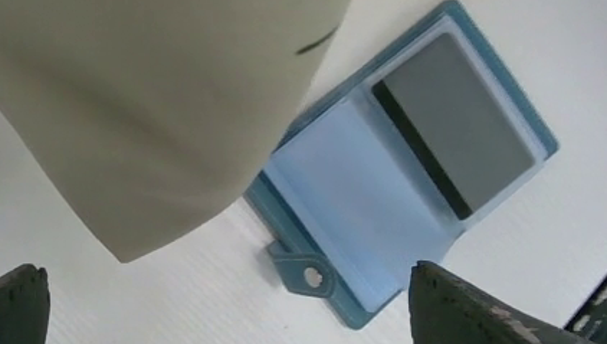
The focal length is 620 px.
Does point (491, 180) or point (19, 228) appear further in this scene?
point (491, 180)

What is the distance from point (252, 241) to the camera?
12.20 inches

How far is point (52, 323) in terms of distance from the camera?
10.91 inches

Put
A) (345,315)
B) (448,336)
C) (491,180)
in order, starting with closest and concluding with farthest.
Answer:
(448,336) < (345,315) < (491,180)

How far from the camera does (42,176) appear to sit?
28.1cm

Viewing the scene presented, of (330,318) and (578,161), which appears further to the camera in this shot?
(578,161)

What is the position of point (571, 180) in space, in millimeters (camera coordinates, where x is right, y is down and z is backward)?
(151, 5, -371)

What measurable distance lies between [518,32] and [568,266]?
0.14 meters

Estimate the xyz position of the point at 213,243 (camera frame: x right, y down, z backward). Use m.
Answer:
(-0.045, 0.036, -0.303)

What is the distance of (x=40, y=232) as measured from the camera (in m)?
0.28

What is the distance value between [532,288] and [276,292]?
5.81 inches

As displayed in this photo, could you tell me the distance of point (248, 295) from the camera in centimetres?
30.7

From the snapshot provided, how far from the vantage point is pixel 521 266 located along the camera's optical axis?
0.36 meters

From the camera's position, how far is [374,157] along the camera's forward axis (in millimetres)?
322

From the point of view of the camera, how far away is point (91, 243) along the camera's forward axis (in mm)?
285

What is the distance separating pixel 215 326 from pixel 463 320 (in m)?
0.21

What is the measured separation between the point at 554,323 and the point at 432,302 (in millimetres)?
262

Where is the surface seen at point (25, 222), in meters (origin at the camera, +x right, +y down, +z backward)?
(-0.130, 0.023, -0.277)

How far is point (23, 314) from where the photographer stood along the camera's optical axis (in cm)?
12.2

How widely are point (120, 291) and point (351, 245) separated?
0.12 meters

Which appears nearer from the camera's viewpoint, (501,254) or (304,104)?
(304,104)

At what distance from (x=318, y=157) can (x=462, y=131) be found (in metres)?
0.08

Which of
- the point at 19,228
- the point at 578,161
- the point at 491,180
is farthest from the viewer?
the point at 578,161
